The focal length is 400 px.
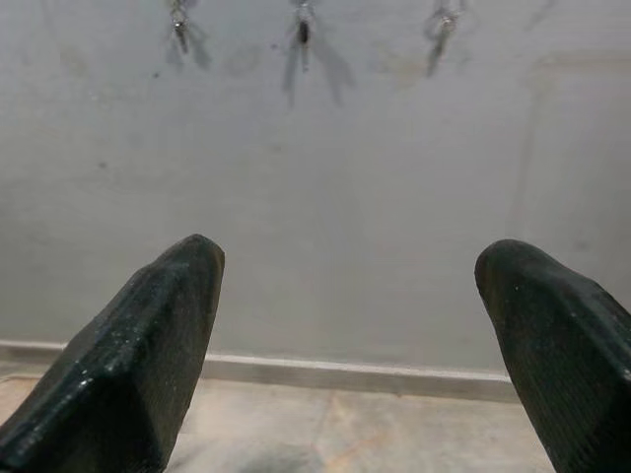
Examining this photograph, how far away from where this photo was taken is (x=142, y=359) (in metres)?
0.060

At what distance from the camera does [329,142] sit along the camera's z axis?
784 millimetres

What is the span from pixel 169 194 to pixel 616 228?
927 millimetres

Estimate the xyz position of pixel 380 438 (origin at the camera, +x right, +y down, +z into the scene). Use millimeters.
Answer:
(160, 514, 958)

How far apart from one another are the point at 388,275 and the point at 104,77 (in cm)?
72.0

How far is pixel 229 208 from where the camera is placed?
34.58 inches

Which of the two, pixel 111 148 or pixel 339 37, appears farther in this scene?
pixel 111 148

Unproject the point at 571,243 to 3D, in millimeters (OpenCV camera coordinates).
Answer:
(523, 38, 808)

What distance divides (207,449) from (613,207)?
1039mm

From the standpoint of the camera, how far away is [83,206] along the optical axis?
93.8 cm

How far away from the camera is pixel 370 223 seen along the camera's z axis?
2.759ft

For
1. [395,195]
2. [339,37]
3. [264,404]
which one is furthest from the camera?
[264,404]

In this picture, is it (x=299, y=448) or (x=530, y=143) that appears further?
(x=299, y=448)

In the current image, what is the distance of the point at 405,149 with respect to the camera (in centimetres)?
76.9

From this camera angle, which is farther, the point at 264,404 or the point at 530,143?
the point at 264,404

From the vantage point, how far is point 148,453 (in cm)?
6.5

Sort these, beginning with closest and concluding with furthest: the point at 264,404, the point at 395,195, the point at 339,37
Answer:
the point at 339,37 → the point at 395,195 → the point at 264,404

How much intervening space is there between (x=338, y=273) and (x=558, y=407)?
840 millimetres

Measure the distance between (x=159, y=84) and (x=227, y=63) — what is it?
15.2cm

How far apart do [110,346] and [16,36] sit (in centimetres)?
102.0

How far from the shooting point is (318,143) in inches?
31.03

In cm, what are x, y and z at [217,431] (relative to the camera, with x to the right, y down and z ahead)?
(-24.5, 52.1, 100.5)

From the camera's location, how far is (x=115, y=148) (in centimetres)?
85.7
